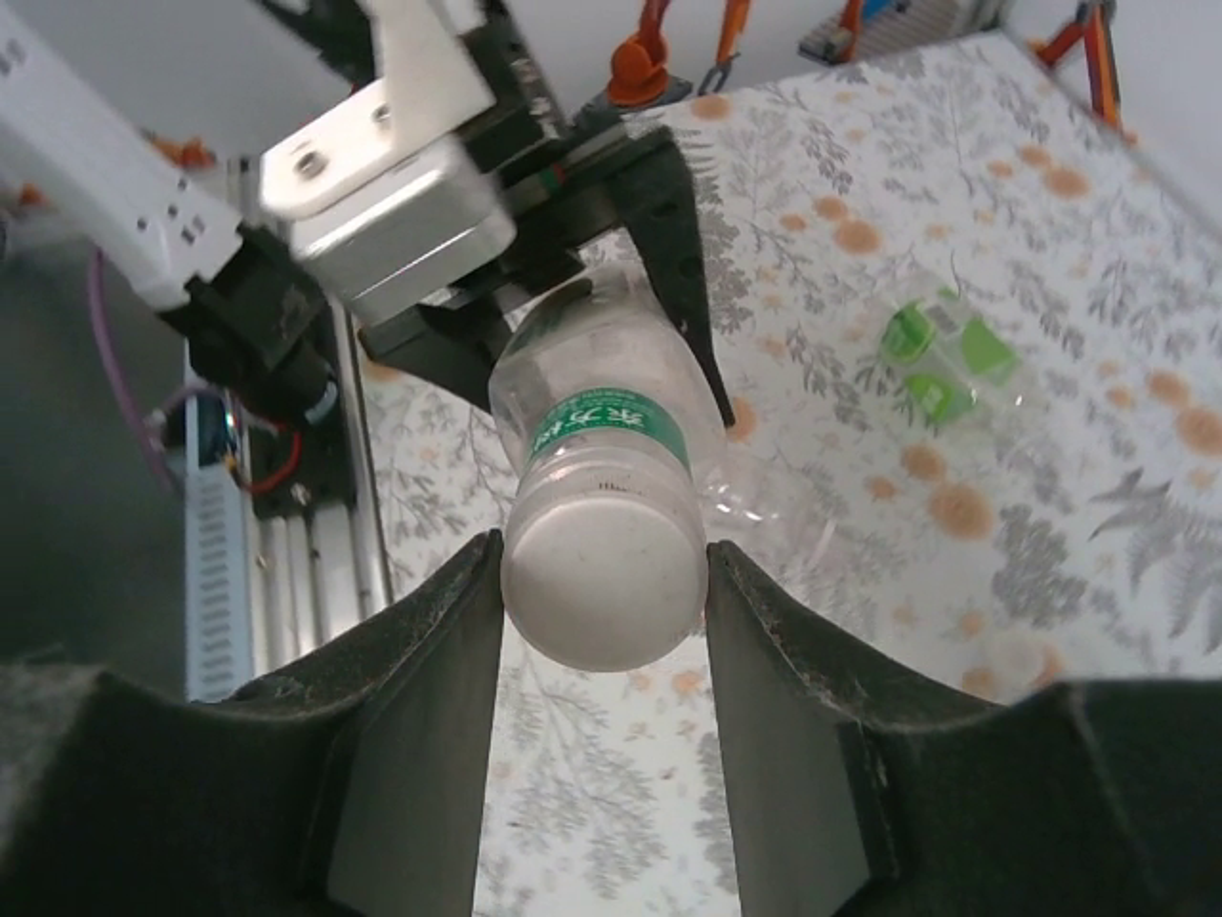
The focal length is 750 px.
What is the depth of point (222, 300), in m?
0.436
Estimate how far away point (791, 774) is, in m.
0.079
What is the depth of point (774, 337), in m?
0.589
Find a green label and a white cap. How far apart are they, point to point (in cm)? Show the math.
Green label: pixel (600, 409), depth ~ 17.0 cm
White cap: pixel (604, 568), depth ~ 13.7 cm
Gap in the image plane ~ 3.1 cm
Depth gap = 17.0 - 13.7 = 3.3 cm
Straight-line distance = sqrt(gap in the image plane**2 + depth gap**2) = sqrt(3.1**2 + 3.3**2) = 4.5 cm
